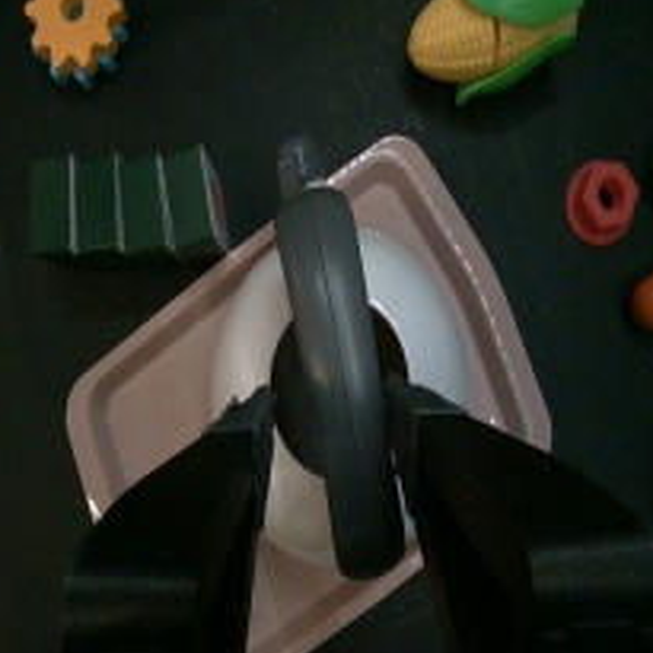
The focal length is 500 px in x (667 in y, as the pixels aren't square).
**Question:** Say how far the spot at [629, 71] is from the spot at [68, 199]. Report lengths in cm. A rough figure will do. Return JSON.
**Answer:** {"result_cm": 31}

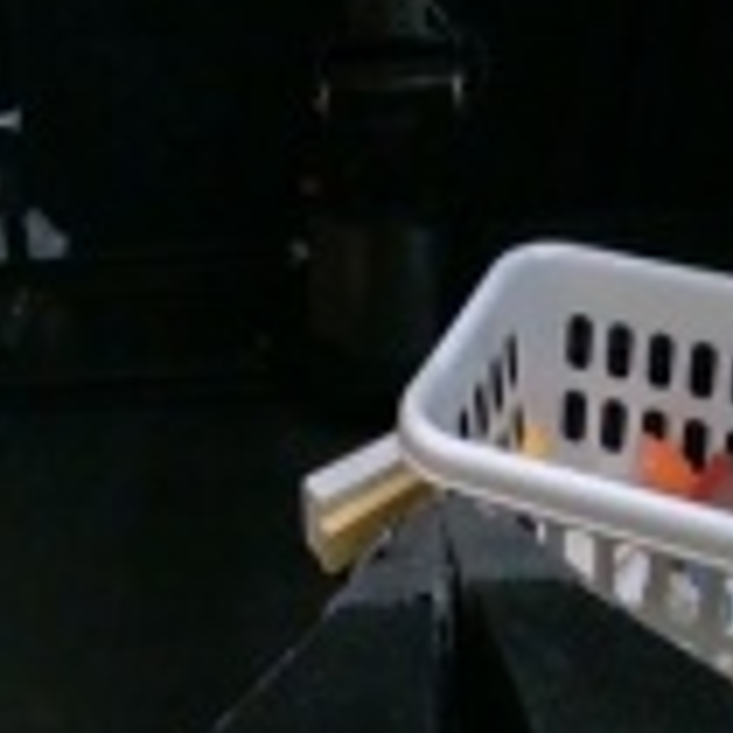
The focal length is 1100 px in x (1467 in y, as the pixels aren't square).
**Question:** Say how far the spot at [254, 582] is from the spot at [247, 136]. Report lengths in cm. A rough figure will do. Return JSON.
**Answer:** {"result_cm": 37}

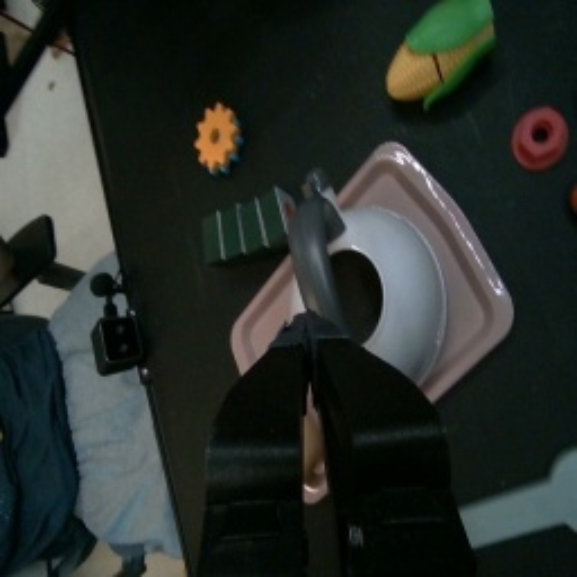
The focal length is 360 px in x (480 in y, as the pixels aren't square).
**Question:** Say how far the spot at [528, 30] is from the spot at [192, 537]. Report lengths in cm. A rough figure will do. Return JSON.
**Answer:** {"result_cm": 47}

